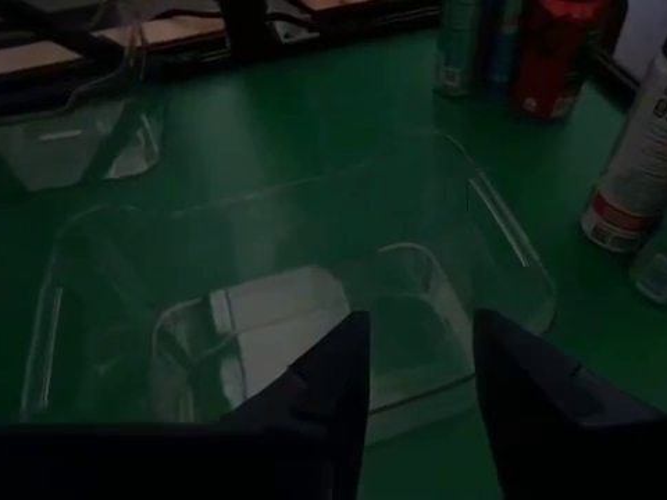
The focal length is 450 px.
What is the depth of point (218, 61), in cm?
56.3
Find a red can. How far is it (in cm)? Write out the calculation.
Position in the image: (563, 21)
Opposite edges: (522, 43), (589, 63)
Apparent size = sqrt((589 - 522)^2 + (63 - 43)^2) = 70 px
True size: about 6.3 cm
Distance from the camera = focal length * true size / apparent size = 450 * 6.3 / 70 = 40.5 cm
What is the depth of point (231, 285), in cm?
36.1
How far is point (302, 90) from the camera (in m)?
0.531
